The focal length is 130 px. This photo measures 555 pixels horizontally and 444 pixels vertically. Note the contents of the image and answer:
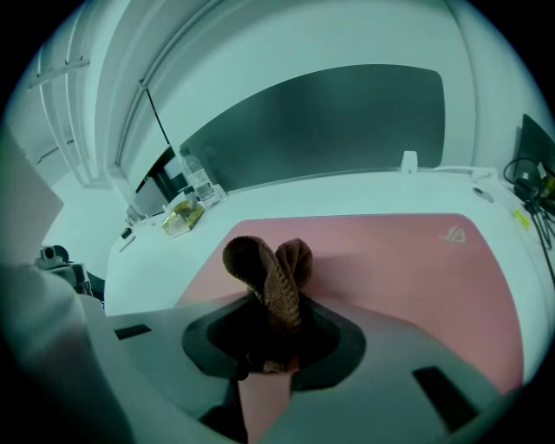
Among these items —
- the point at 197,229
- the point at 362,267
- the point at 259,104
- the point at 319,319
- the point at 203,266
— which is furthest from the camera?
the point at 197,229

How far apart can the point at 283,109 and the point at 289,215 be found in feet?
0.822

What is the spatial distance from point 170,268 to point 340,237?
1.118 ft

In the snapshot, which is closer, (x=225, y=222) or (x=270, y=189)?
(x=225, y=222)

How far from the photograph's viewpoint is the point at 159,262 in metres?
0.272

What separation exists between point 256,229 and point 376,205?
0.720ft

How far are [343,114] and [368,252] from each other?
286 millimetres

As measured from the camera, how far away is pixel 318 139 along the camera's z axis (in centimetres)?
27.2

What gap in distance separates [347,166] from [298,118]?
0.165 meters

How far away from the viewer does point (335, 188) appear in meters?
0.272

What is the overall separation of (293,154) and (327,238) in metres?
0.248

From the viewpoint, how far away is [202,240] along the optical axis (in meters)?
0.282

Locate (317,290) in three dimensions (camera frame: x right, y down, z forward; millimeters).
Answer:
(42, 68, 124)

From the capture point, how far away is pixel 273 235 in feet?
0.704

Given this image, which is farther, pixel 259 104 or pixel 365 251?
pixel 259 104

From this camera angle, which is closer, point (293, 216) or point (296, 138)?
point (293, 216)

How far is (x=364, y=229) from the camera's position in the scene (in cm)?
16.3

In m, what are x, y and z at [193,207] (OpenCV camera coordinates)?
(-0.290, -0.060, 0.407)

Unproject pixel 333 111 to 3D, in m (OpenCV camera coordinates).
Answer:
(0.121, -0.247, 0.219)

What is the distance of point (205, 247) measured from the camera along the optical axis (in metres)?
0.253

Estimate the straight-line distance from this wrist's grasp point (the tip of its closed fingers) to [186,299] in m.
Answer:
0.154

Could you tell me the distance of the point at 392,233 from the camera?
14.1cm

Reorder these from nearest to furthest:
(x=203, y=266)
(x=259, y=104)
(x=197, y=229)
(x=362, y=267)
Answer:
(x=362, y=267) < (x=203, y=266) < (x=259, y=104) < (x=197, y=229)

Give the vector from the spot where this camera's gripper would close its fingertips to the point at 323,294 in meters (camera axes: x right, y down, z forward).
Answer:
(0.053, 0.017, 0.013)

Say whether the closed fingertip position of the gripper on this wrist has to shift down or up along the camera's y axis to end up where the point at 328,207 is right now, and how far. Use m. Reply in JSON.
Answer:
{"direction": "up", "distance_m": 0.084}

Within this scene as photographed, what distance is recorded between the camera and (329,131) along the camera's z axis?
0.252m

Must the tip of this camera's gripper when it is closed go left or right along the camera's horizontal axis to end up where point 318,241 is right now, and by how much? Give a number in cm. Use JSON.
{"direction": "right", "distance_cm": 6.4}
